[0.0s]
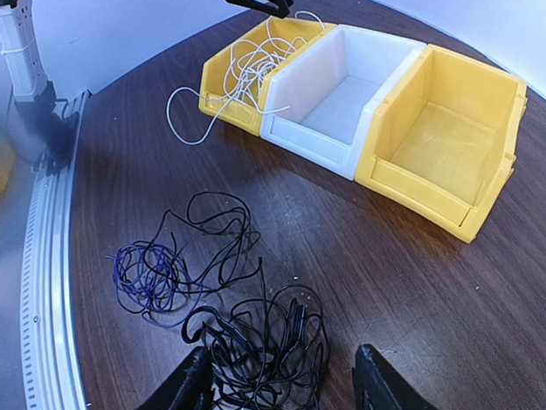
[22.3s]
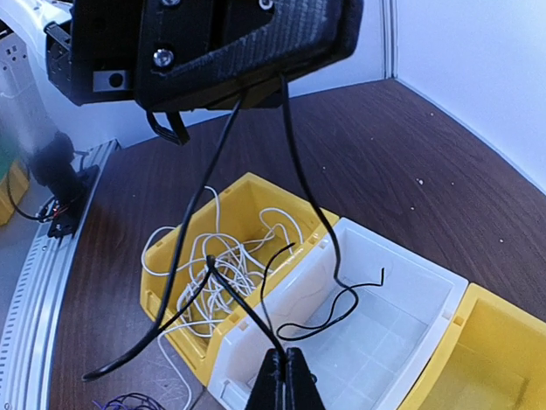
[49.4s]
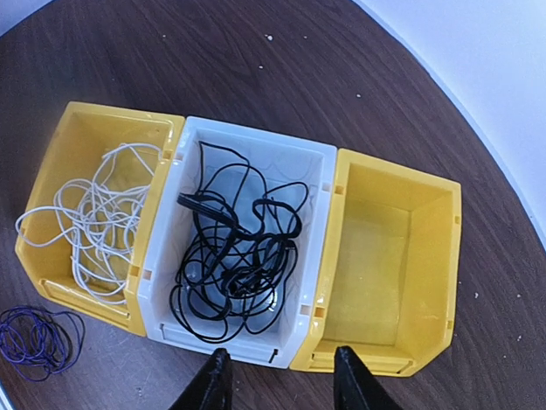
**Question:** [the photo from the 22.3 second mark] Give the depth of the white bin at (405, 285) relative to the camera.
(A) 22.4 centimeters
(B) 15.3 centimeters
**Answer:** (A)

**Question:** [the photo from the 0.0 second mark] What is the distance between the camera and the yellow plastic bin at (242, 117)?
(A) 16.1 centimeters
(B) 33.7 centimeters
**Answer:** (B)

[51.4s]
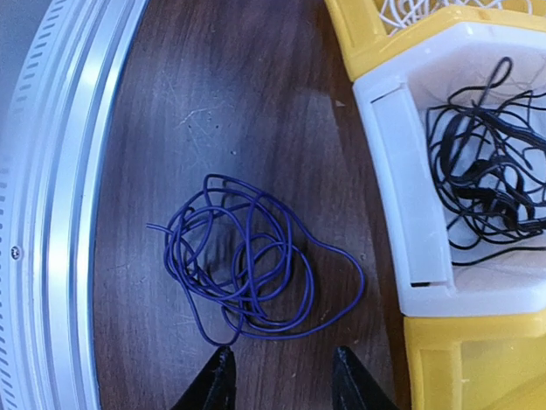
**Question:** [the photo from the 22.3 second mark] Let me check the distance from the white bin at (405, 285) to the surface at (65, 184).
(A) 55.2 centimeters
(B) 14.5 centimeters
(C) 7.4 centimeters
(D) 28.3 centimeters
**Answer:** (A)

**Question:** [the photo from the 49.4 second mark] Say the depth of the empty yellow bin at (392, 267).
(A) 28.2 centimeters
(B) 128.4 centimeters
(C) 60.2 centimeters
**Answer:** (A)

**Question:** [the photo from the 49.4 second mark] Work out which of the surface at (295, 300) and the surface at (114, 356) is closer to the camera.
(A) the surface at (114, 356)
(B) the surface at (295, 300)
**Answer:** (B)

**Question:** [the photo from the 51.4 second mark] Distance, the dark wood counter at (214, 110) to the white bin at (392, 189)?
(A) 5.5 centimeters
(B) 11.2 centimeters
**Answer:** (B)

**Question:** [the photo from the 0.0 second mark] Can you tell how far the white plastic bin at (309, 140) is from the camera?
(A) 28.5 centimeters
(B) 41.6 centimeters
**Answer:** (A)

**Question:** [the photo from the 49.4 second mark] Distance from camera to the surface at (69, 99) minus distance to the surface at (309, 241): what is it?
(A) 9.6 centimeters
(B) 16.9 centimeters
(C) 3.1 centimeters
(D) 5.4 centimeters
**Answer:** (A)

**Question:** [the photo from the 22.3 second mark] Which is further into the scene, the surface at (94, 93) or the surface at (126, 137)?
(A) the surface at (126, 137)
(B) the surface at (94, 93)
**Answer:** (A)

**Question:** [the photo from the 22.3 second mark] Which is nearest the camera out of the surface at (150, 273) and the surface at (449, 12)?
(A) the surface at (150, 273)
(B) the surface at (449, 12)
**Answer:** (A)

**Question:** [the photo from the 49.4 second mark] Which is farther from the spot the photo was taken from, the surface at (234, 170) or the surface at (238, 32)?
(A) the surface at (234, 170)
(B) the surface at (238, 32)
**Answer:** (B)

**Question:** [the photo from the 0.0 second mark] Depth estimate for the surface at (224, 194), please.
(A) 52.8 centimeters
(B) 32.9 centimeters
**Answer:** (B)

